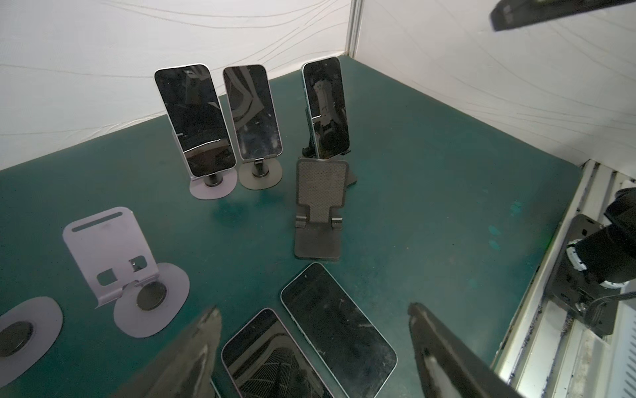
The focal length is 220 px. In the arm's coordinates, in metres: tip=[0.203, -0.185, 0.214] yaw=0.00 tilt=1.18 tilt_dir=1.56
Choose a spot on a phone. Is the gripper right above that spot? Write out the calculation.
Phone: at (358, 355)
Where the gripper would land: (304, 368)
Error right in the picture ≈ 0.063 m
Error up in the picture ≈ 0.011 m
Picture right, in the arm's axes = (cos(yaw), sin(yaw)) = (cos(0.00), sin(0.00)) = (1.000, 0.000)
Picture up, in the arm's axes = (-sin(yaw), cos(yaw)) = (0.000, 1.000)
Move = error right * picture right + error up * picture up = 0.063 * (1.000, 0.000) + 0.011 * (0.000, 1.000) = (0.063, 0.011) m
Goal = tip + move = (0.203, -0.185) + (0.063, 0.011) = (0.266, -0.174) m
Distance to move = sqrt(0.063^2 + 0.011^2) = 0.064 m
Lined up (within 0.02 m)? 0.064 >= 0.02, so no
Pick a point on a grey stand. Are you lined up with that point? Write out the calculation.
Grey stand: at (261, 173)
Where the gripper would land: (304, 368)
Error right in the picture ≈ -0.087 m
Error up in the picture ≈ 0.280 m
Picture right, in the arm's axes = (cos(yaw), sin(yaw)) = (cos(0.00), sin(0.00)) = (1.000, 0.000)
Picture up, in the arm's axes = (-sin(yaw), cos(yaw)) = (0.000, 1.000)
Move = error right * picture right + error up * picture up = -0.087 * (1.000, 0.000) + 0.280 * (0.000, 1.000) = (-0.087, 0.280) m
Goal = tip + move = (0.203, -0.185) + (-0.087, 0.280) = (0.116, 0.095) m
Distance to move = sqrt((-0.087)^2 + 0.280^2) = 0.293 m
Lined up (within 0.02 m)? 0.293 >= 0.02, so no
